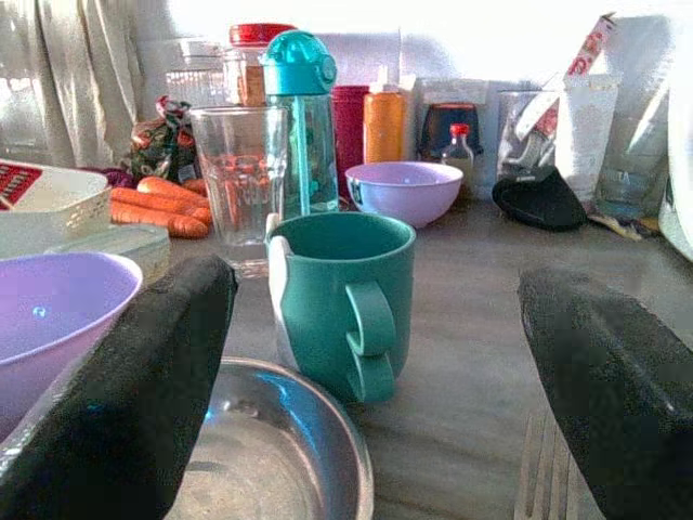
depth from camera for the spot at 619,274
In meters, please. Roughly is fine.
0.39 meters, roughly.
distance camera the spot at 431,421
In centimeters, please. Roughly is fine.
23 centimeters from the camera.
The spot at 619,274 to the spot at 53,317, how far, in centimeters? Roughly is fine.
It's about 44 centimeters.
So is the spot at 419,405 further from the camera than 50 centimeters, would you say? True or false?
false
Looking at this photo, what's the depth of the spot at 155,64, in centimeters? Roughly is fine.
Somewhere near 85 centimeters.
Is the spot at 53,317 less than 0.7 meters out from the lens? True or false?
true
